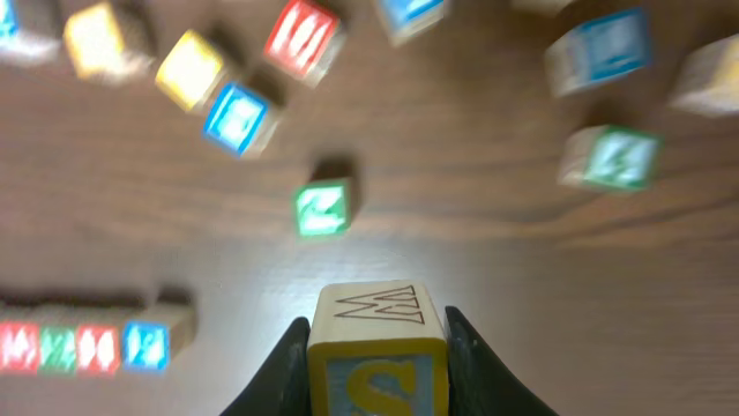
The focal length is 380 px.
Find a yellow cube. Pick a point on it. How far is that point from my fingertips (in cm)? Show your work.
Where the fingertips would meet: at (365, 344), depth ≈ 9.5 cm
Yellow cube: at (375, 341), depth ≈ 7.8 cm
Ahead = object depth - fingertip depth = 7.8 - 9.5 = -1.7 cm
Right of the fingertips ≈ 0.2 cm
Down from the fingertips ≈ -0.7 cm
Straight-line distance = √(ahead² + right² + down²) = √((-1.7)² + 0.2² + (-0.7)²) = 1.8 cm
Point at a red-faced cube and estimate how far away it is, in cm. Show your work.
Location: (306, 38)
Opposite edges: (277, 24), (334, 57)
Apparent size = √((334 - 277)² + (57 - 24)²) = 66 px
Real size ≈ 3.7 cm
Distance = focal length · real size / apparent size = 380 · 3.7 / 66 = 21.3 cm
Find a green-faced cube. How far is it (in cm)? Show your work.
Location: (612, 151)
Opposite edges: (607, 188), (614, 126)
Apparent size = √((614 - 607)² + (188 - 126)²) = 62 px
Real size ≈ 3.3 cm
Distance = focal length · real size / apparent size = 380 · 3.3 / 62 = 20.2 cm
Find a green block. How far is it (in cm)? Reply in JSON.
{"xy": [58, 335], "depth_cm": 26.0}
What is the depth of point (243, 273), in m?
0.269
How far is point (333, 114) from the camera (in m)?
0.245
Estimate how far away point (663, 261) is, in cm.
23.4
